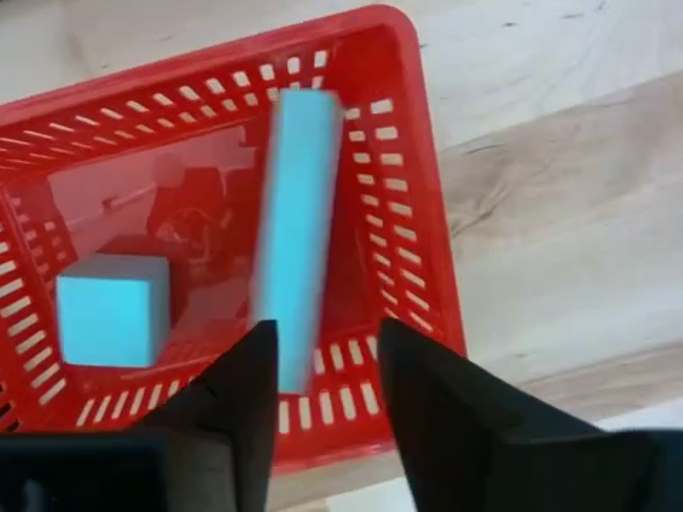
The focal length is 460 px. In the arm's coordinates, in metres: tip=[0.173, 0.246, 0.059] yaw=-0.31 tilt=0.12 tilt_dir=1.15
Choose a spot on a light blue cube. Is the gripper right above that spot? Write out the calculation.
Light blue cube: pixel (113, 309)
Where the gripper would land: (317, 301)
Gap right in the image ≈ -0.065 m
Gap up in the image ≈ -0.004 m
Image right, in the arm's axes = (cos(yaw), sin(yaw)) = (cos(-0.31), sin(-0.31)) = (0.952, -0.305)
Image up, in the arm's axes = (-sin(yaw), cos(yaw)) = (0.305, 0.952)
Move = gap right × image right + gap up × image up = -0.065 × (0.952, -0.305) + (-0.004) × (0.305, 0.952) = (-0.063, 0.016) m
Goal = tip + move = (0.173, 0.246) + (-0.063, 0.016) = (0.110, 0.262) m
Length of the move = √((-0.063)² + 0.016²) = 0.065 m
Lined up (within 0.02 m)? 0.065 ≥ 0.02, so no
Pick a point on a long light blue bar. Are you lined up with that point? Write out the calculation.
Long light blue bar: pixel (302, 214)
Where the gripper would land: (317, 301)
Gap right in the image ≈ -0.005 m
Gap up in the image ≈ 0.027 m
Image right, in the arm's axes = (cos(yaw), sin(yaw)) = (cos(-0.31), sin(-0.31)) = (0.952, -0.305)
Image up, in the arm's axes = (-sin(yaw), cos(yaw)) = (0.305, 0.952)
Move = gap right × image right + gap up × image up = -0.005 × (0.952, -0.305) + 0.027 × (0.305, 0.952) = (0.003, 0.027) m
Goal = tip + move = (0.173, 0.246) + (0.003, 0.027) = (0.176, 0.273) m
Length of the move = √(0.003² + 0.027²) = 0.027 m
Lined up (within 0.02 m)? 0.027 ≥ 0.02, so no
